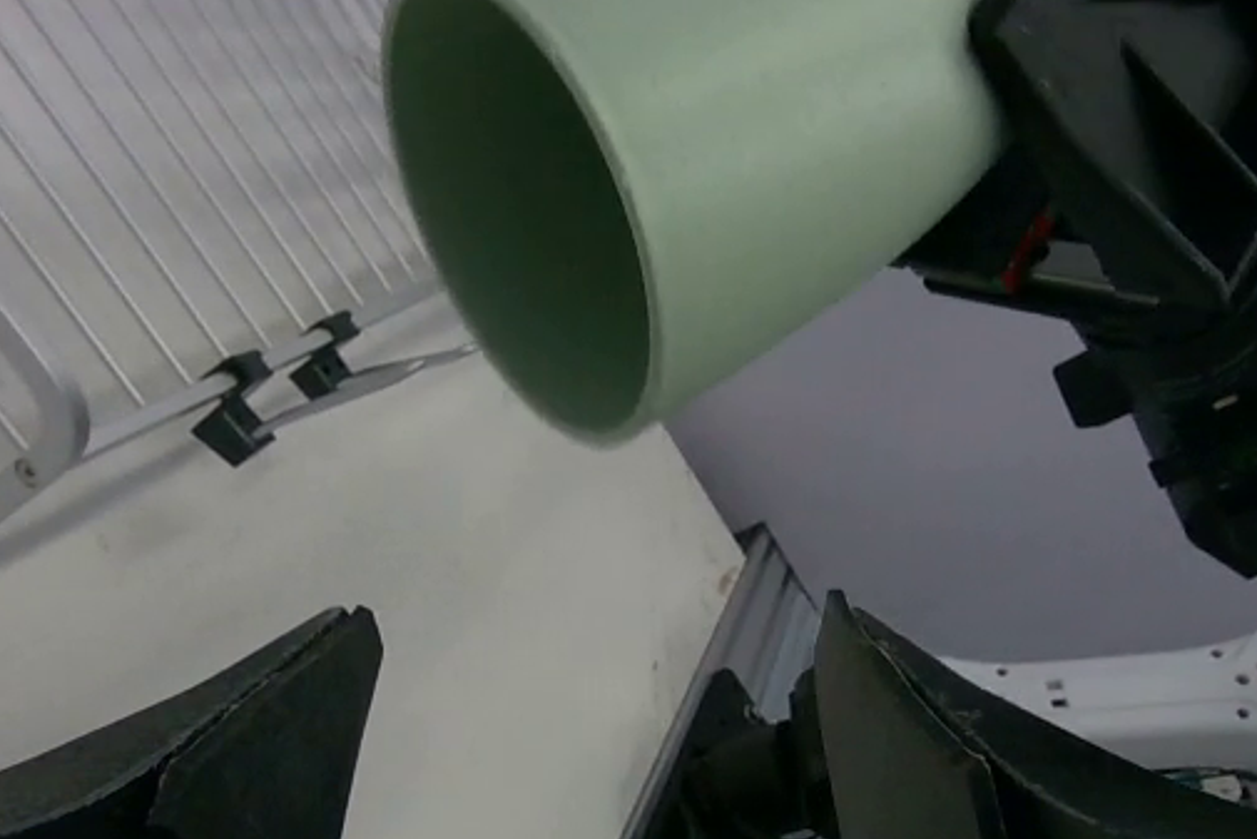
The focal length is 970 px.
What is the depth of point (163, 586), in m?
0.361
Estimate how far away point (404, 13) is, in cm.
13.1
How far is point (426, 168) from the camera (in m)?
0.153
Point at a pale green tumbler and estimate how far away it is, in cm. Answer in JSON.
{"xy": [675, 130], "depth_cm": 11.6}
